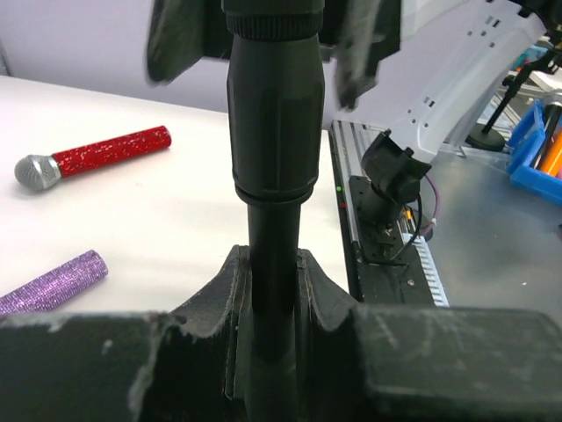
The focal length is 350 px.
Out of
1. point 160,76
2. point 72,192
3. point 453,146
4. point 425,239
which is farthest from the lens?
point 453,146

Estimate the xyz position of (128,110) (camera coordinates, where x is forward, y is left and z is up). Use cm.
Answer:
(68.5, 30.6, 20.5)

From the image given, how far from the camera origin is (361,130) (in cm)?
78.8

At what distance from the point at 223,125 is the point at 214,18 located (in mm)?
530

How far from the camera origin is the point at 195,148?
635 mm

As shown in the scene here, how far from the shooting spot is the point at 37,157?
477mm

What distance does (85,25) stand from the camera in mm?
661

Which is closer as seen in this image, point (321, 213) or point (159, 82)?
point (159, 82)

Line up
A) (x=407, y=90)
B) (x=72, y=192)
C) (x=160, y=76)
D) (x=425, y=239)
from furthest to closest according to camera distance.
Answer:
1. (x=407, y=90)
2. (x=425, y=239)
3. (x=72, y=192)
4. (x=160, y=76)

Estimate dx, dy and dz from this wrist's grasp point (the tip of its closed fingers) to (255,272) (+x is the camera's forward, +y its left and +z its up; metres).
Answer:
(-0.033, 0.006, -0.002)

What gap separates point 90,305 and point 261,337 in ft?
1.140

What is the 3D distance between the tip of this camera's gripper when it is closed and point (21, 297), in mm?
342

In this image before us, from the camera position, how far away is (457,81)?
41.0cm

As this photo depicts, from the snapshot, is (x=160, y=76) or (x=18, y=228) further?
(x=18, y=228)

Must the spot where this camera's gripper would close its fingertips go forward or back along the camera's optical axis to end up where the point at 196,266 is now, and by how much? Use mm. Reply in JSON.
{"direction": "forward", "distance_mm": 307}

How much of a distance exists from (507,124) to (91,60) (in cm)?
104.7

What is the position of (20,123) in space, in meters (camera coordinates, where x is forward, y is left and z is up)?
(0.598, 0.458, 0.156)

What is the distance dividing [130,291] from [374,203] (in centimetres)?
36.7

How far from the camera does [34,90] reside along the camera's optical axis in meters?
0.676

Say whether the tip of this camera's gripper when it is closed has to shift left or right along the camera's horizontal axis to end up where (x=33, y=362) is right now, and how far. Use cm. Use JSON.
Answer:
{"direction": "left", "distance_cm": 1.9}

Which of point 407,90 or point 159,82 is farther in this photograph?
point 407,90

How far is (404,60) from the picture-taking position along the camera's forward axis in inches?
27.97

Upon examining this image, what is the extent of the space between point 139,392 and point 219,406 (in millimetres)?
41

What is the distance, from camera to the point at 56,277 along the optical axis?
1.233 feet

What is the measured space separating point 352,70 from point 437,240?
1.680 feet

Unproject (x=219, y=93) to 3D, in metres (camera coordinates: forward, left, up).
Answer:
(0.745, 0.134, 0.258)

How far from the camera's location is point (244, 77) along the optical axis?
0.076m
